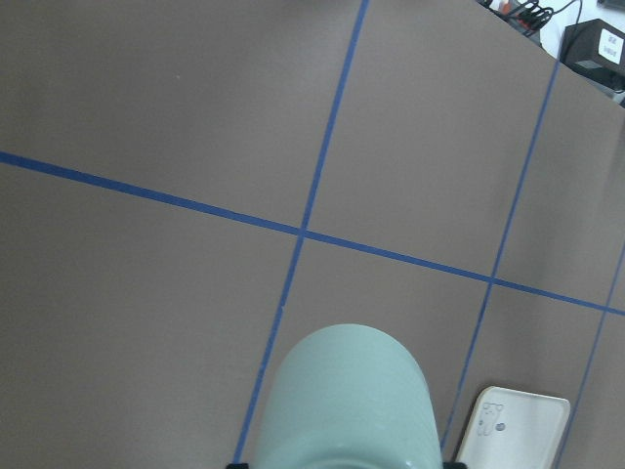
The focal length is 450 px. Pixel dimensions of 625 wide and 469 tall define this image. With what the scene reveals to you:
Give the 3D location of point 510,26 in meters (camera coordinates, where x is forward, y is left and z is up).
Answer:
(0.719, -0.314, 0.333)

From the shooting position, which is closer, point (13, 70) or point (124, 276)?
point (13, 70)

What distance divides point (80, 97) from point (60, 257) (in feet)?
0.541

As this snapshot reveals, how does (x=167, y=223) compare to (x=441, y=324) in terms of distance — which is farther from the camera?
(x=441, y=324)

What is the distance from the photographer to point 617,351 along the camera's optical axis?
41.42 inches

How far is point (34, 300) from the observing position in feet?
1.523

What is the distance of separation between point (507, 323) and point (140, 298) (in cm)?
65.0

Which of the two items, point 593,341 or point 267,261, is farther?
point 593,341

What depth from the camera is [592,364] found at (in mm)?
1007

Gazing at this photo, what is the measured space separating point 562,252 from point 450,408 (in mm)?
377

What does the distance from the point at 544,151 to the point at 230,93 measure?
0.582 meters

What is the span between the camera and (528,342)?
0.879 meters

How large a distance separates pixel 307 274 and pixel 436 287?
0.242m

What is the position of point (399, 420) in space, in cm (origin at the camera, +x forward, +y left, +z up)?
(15.1, -2.9, -6.1)

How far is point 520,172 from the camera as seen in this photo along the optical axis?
0.788 meters

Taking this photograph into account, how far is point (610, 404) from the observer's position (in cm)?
108.1

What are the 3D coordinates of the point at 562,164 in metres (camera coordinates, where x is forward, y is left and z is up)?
(0.838, -0.462, 0.133)

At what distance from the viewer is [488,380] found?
83.8cm

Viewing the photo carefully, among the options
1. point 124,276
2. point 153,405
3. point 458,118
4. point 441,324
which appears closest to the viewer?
point 124,276

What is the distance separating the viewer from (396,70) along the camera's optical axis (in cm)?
63.1

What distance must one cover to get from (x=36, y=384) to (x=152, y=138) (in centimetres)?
28.9

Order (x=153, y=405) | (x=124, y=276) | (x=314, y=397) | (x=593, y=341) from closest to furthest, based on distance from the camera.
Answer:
(x=314, y=397) → (x=124, y=276) → (x=153, y=405) → (x=593, y=341)

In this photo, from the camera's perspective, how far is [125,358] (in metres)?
0.517
